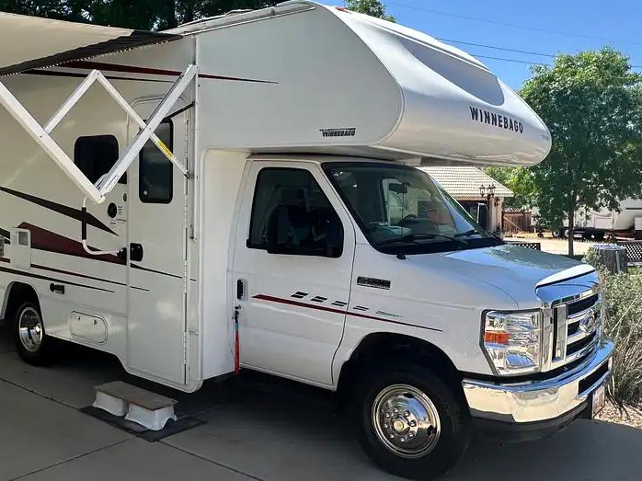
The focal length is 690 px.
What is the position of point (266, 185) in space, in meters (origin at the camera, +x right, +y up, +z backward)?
(-0.43, 0.43, -5.40)

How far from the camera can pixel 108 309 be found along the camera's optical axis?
20.1 ft

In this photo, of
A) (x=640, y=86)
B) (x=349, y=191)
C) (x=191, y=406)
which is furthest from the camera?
(x=640, y=86)

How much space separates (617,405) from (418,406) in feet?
9.39

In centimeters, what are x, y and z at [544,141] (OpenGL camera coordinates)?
(201, 90, -627)

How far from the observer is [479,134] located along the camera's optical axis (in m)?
5.20

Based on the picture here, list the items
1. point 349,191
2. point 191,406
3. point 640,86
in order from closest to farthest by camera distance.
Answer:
point 349,191, point 191,406, point 640,86

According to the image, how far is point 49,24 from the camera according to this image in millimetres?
4783

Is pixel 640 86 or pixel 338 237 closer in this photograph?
pixel 338 237

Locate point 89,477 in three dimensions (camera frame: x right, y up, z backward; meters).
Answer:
(-1.55, -1.59, -4.65)

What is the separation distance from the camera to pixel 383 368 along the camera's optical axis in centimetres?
472

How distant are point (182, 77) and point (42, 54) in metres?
1.48

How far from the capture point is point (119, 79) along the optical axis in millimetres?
5899

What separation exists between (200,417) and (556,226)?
1670cm

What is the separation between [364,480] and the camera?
186 inches

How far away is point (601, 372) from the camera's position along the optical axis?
511 cm

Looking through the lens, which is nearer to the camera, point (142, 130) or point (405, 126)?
point (405, 126)

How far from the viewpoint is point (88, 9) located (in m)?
10.8

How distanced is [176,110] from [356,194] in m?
1.63

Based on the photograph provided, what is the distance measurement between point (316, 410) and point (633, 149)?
15.8 m

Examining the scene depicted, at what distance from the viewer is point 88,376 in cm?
694

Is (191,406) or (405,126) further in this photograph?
(191,406)

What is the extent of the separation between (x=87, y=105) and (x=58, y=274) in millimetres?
1646
